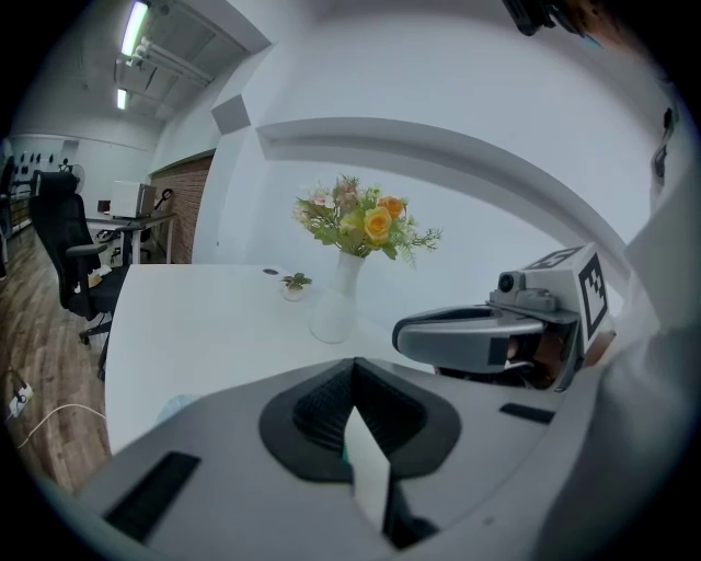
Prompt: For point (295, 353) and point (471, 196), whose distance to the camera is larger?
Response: point (471, 196)

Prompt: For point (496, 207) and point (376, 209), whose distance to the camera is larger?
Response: point (496, 207)

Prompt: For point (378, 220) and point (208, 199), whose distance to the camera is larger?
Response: point (208, 199)

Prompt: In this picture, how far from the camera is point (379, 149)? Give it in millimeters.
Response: 619

